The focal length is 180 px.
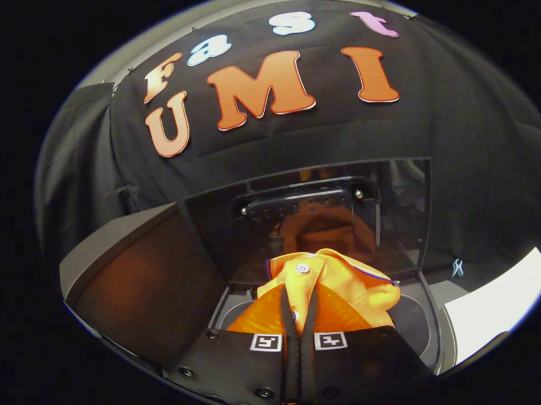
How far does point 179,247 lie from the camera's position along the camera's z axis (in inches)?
12.02

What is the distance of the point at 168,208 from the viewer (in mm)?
302

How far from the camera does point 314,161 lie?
2.047 ft

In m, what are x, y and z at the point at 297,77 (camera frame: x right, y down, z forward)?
(0.072, -0.523, 0.498)

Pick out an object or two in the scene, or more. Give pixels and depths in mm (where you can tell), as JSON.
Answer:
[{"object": "small pale clip", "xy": [457, 268]}, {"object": "orange garment", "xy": [340, 284], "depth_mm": 129}, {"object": "washing machine", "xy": [419, 323]}]

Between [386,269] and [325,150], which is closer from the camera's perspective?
[386,269]

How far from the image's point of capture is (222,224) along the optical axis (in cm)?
31.2

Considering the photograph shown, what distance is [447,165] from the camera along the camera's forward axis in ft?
1.583

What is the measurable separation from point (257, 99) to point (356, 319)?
721 millimetres

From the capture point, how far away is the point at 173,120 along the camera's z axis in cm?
68.0

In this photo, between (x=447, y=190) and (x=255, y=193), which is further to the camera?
(x=447, y=190)

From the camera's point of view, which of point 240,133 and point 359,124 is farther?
point 240,133

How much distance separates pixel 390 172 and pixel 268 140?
0.498 m

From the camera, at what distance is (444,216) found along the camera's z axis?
58.4 centimetres

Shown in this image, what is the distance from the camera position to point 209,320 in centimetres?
29.7

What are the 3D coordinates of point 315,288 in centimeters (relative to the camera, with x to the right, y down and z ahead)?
(3.2, 7.5, 11.9)

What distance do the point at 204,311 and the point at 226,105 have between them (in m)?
0.758

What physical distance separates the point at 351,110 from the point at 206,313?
2.636 ft
